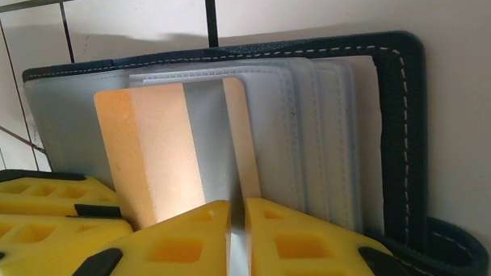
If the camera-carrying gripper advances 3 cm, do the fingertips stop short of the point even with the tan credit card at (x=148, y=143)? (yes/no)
no

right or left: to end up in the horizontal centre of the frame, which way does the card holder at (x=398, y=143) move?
left

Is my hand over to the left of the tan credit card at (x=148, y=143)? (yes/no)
no

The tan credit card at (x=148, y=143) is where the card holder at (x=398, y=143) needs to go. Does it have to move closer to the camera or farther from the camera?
farther

